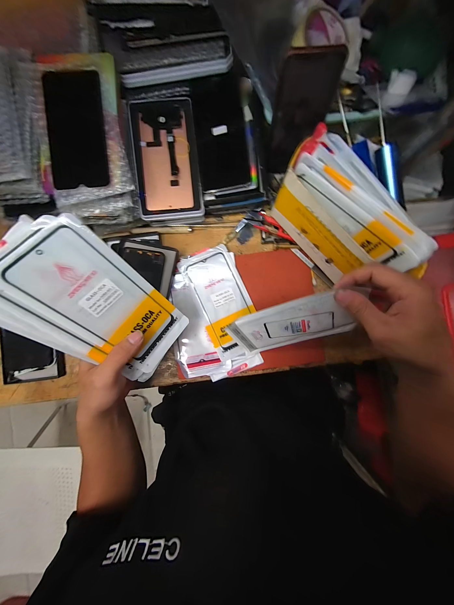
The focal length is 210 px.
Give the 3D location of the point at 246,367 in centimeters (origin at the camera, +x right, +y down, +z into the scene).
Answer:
(3.4, 11.3, 36.1)

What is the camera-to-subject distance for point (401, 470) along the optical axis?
1.005 feet

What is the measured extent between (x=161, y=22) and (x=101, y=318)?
37.2 centimetres

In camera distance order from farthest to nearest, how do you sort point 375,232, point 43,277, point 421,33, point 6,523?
point 6,523 > point 421,33 > point 375,232 > point 43,277

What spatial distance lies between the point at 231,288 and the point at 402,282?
9.01 inches

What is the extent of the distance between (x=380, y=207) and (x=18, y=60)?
18.58 inches

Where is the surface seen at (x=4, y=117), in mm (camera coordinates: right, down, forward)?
(-258, -214, 241)

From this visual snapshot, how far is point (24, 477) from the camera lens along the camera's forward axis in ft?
2.187

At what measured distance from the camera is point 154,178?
32.3 centimetres

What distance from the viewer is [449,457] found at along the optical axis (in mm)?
257

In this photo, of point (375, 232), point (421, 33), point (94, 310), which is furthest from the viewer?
point (421, 33)

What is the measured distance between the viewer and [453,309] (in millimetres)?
389

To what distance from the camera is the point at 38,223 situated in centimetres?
19.2

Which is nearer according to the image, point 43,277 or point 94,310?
point 43,277

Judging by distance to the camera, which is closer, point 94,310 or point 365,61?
point 94,310

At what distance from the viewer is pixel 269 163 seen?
34.4 cm

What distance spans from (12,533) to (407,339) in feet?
3.789

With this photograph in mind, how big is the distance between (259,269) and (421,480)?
14.75 inches

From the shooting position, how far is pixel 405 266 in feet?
0.843

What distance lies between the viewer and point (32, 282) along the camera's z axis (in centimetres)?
19.6

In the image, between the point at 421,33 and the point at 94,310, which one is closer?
the point at 94,310

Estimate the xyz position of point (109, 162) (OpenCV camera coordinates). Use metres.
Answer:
(-0.150, -0.180, 0.266)

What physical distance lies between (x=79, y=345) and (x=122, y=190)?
197 millimetres
